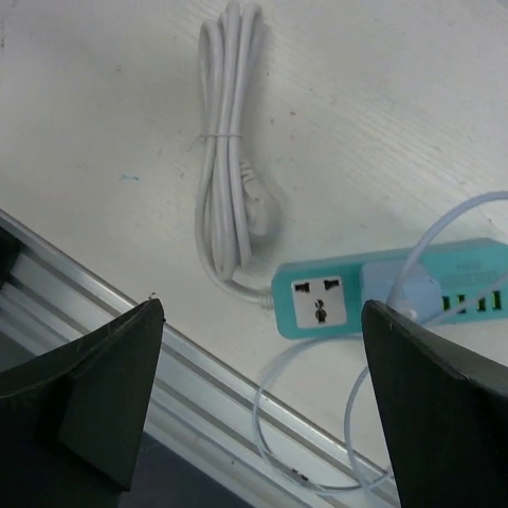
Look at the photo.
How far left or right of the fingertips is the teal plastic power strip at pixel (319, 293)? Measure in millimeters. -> That's 36 millimeters right.
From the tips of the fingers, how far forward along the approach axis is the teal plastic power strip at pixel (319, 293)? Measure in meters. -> Still 0.078 meters.
